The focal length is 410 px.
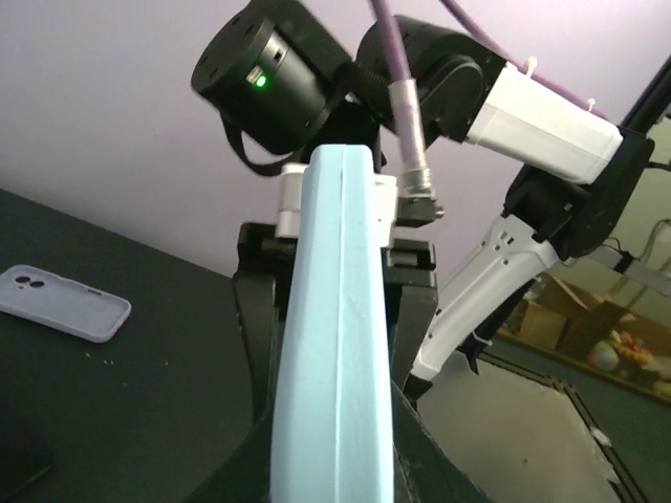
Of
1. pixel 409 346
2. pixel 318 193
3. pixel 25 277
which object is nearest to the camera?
pixel 318 193

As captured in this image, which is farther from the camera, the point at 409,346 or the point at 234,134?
the point at 234,134

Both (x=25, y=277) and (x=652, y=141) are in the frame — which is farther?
(x=25, y=277)

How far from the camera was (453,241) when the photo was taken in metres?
0.772

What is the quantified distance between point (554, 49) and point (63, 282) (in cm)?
78.0

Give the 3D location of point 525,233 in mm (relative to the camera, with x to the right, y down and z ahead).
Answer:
(190, -22, 414)

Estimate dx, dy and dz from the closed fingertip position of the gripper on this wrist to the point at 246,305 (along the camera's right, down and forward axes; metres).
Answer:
(-0.042, -0.010, 0.093)

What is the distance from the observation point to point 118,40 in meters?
0.620

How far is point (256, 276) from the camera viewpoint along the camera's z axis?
192 mm

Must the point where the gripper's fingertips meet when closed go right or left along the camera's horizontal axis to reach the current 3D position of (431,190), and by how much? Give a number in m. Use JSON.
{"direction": "right", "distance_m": 0.033}

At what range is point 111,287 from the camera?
1.885ft

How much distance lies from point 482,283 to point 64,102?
0.696 m

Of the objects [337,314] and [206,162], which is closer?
[337,314]

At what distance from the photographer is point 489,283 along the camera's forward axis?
1.397ft

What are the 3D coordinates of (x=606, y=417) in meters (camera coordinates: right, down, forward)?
(1.679, 1.016, 2.536)

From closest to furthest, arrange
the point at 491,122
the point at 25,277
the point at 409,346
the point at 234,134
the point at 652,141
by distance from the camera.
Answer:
the point at 409,346 → the point at 234,134 → the point at 491,122 → the point at 652,141 → the point at 25,277

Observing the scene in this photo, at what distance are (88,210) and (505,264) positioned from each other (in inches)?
27.83

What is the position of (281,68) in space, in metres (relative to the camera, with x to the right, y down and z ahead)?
(-0.028, -0.092, 0.204)

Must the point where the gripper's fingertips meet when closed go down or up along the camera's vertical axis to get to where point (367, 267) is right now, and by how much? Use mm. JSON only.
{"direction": "up", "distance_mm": 31}

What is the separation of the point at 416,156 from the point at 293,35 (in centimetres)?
10.4

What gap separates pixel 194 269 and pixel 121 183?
0.206 m

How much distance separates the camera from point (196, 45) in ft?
2.037

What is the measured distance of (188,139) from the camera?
26.87 inches

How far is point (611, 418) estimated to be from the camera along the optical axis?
2550 mm

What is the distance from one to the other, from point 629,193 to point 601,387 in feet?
10.252

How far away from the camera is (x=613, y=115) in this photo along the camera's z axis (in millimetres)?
661

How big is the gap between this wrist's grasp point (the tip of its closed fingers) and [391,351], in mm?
103
